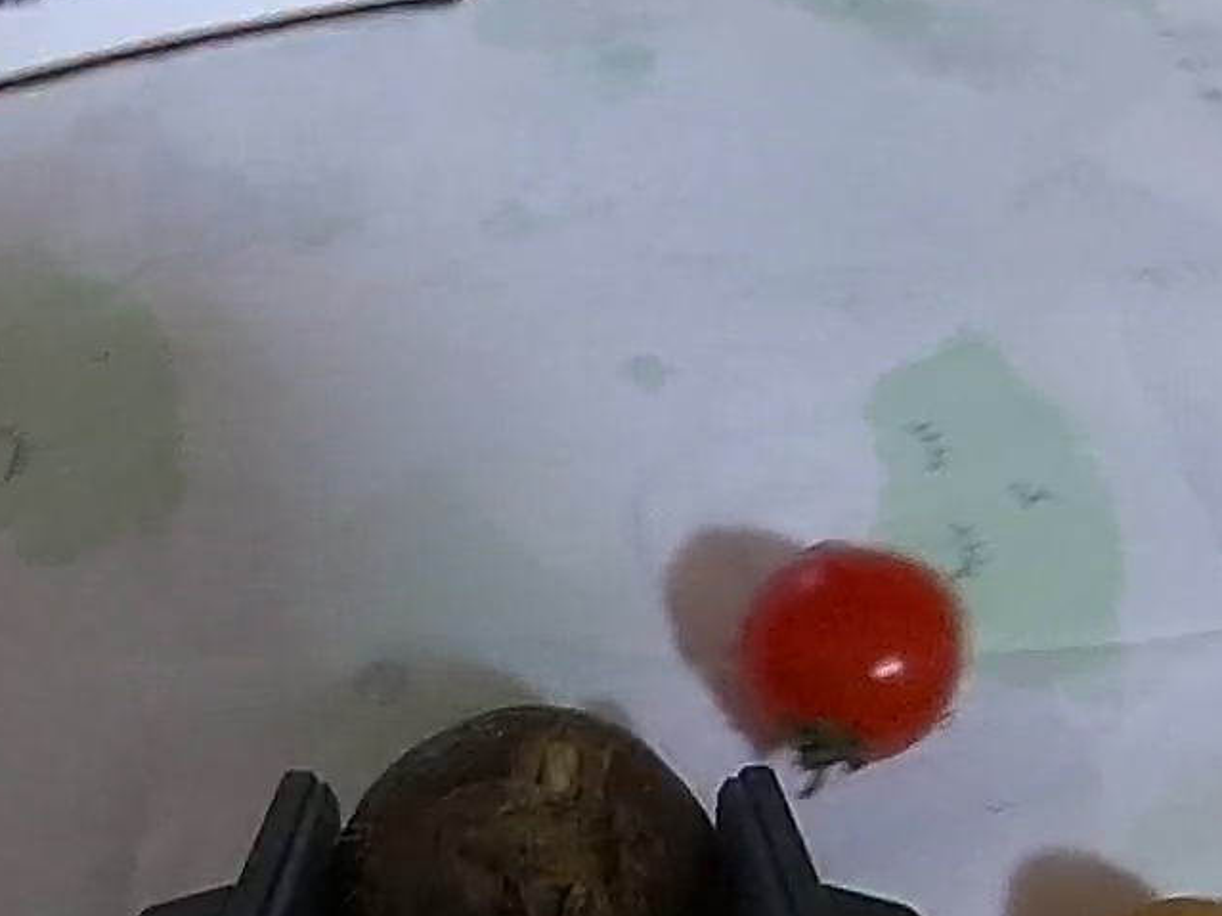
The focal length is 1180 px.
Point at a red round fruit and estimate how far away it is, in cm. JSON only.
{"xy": [851, 641], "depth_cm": 13.7}
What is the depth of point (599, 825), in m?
0.103
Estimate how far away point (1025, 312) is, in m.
0.214
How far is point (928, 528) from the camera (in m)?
0.177
